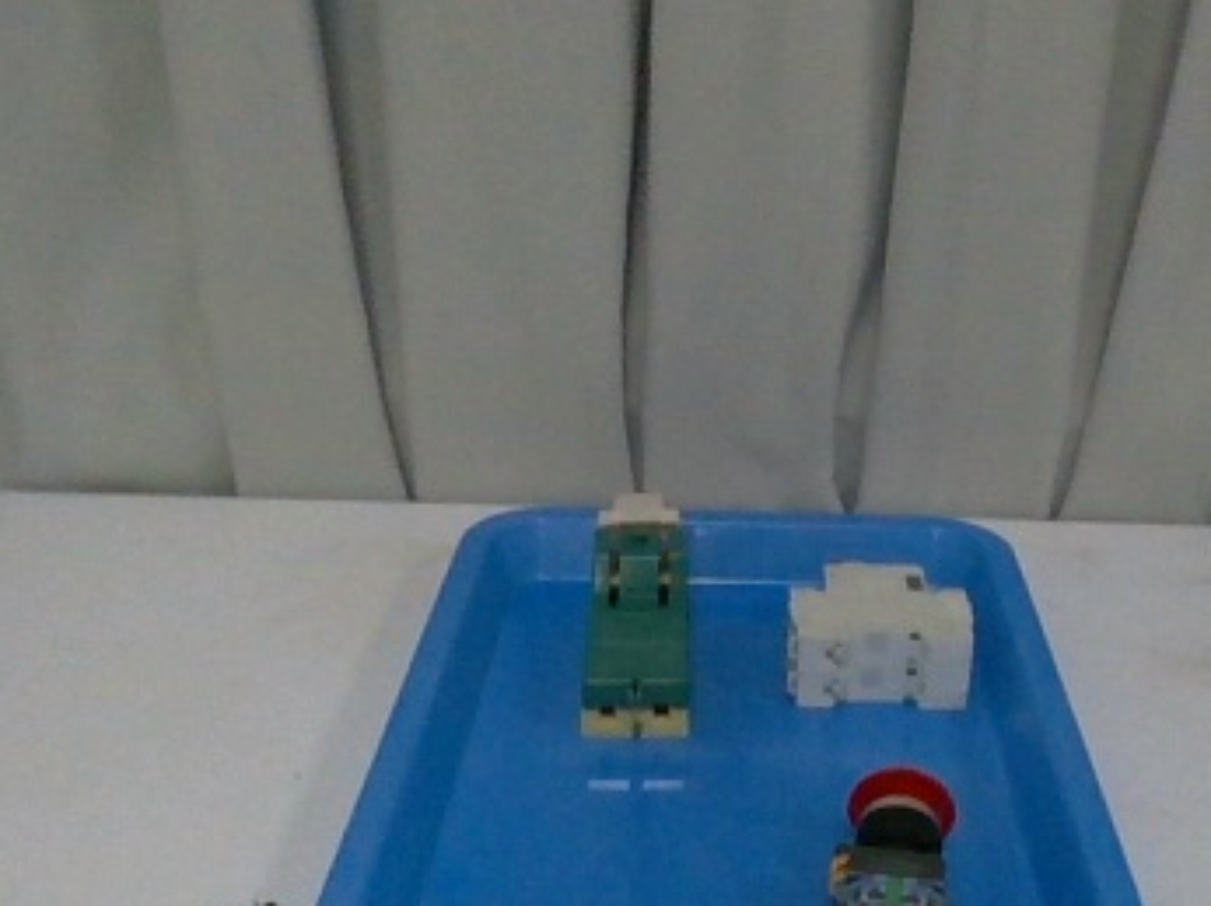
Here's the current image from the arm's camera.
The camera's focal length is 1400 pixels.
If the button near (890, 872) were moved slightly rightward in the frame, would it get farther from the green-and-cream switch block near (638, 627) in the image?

yes

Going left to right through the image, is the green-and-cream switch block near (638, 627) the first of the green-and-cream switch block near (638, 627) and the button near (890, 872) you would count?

yes

